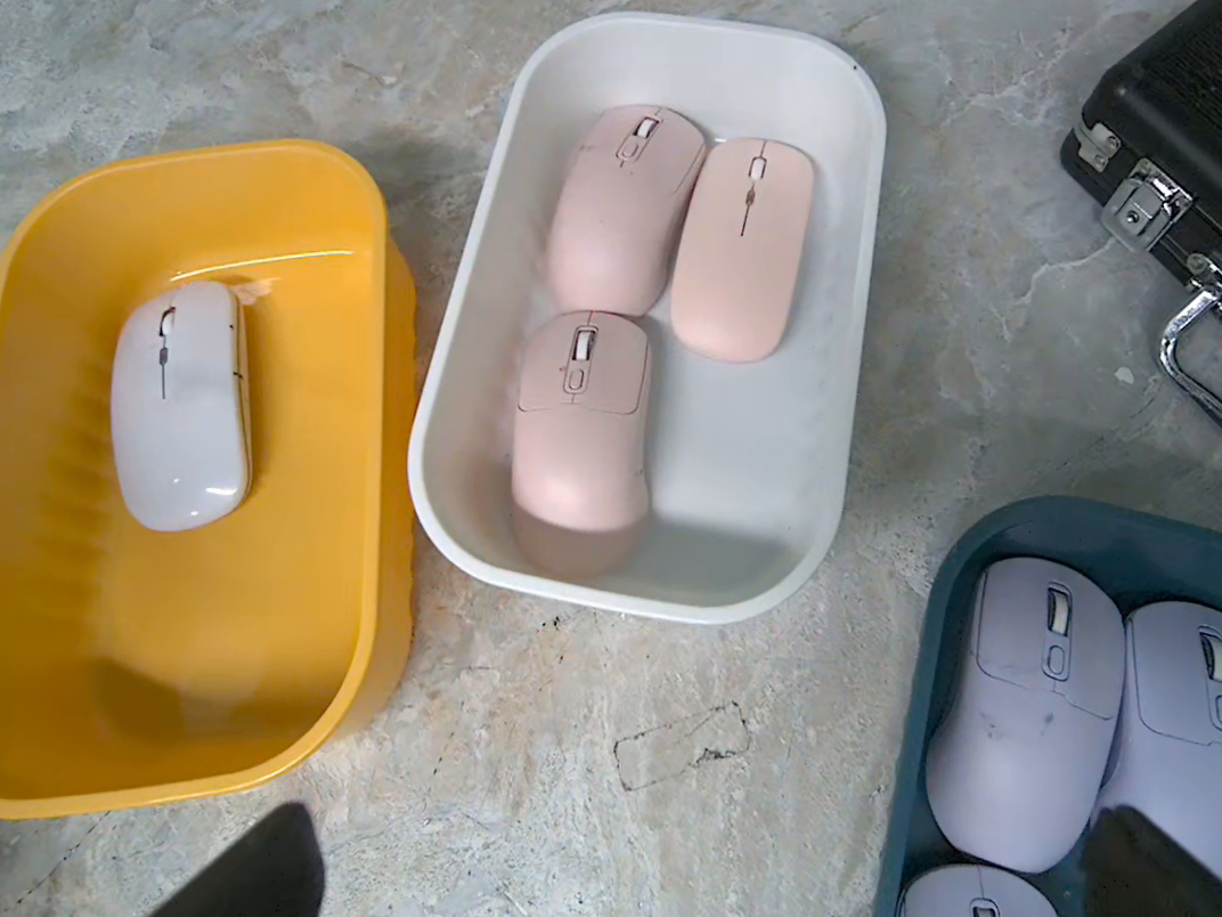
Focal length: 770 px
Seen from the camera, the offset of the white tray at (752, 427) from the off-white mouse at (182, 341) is 270 mm right, 38 mm down and 4 mm back.
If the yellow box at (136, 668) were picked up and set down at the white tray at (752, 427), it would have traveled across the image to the right.
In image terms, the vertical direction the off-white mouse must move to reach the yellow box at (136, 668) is down.
